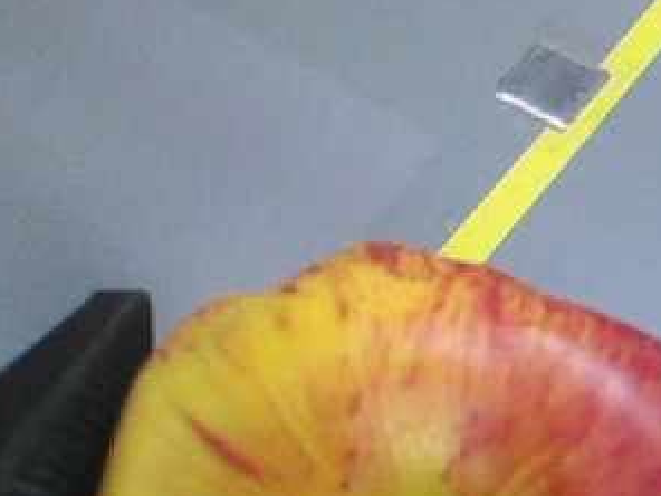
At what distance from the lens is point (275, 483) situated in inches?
3.85

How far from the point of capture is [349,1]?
5.241 ft

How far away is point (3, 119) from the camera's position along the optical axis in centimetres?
161.2

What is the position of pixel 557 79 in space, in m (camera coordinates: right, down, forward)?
(0.299, -0.221, 1.426)

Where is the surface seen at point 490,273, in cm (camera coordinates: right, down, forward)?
(1.6, 0.3, 10.8)

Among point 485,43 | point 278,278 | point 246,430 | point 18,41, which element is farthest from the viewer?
point 18,41

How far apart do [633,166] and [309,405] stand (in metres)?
1.286

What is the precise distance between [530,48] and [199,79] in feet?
1.538

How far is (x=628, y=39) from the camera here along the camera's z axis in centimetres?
143.7

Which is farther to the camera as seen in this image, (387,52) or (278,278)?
(387,52)

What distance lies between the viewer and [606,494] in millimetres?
91

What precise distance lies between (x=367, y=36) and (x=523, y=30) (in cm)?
22.3

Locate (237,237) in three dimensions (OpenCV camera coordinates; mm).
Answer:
(-114, -14, 1400)

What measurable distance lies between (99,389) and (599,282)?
1.195 meters

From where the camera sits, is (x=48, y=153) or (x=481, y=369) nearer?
(x=481, y=369)

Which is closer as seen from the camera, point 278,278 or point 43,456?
point 43,456

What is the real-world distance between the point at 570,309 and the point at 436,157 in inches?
51.54

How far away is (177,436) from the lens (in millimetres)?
87

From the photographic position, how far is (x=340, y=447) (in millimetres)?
97

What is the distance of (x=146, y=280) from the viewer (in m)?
1.397

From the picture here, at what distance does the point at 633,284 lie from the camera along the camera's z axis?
48.69 inches

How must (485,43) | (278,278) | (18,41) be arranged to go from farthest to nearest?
(18,41), (485,43), (278,278)

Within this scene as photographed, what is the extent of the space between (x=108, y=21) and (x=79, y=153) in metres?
0.256
